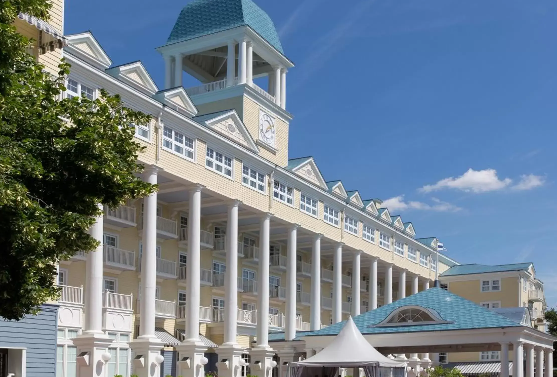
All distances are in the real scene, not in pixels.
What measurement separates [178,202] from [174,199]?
1039 mm

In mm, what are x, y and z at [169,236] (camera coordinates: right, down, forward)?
(-6445, 2848, 47109)

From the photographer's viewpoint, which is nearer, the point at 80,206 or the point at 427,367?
the point at 80,206

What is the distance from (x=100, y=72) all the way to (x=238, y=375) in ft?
66.7

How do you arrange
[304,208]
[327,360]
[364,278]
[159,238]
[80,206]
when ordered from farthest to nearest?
[364,278], [304,208], [159,238], [327,360], [80,206]

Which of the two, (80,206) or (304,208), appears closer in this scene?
(80,206)

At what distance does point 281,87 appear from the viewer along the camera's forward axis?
5769cm

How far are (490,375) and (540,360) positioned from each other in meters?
25.6

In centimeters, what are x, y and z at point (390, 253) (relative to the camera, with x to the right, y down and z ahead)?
(997, 579, 7148)

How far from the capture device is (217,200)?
47.0 metres

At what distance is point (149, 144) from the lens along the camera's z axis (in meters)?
39.0

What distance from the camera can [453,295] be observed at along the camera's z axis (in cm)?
5071

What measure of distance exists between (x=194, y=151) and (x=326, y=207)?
18747 millimetres

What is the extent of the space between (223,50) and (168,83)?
186 inches

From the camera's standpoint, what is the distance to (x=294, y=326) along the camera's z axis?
5480 cm

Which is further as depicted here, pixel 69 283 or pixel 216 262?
pixel 216 262

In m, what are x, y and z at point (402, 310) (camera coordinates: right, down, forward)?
(7.49, 7.37, 48.72)

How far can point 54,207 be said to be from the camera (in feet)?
49.8

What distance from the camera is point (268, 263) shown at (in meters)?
51.0

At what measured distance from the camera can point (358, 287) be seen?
64381 mm

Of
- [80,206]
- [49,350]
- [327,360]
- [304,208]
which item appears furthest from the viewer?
[304,208]

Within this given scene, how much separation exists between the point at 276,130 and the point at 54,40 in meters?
32.2

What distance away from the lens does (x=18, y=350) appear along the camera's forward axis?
23802mm
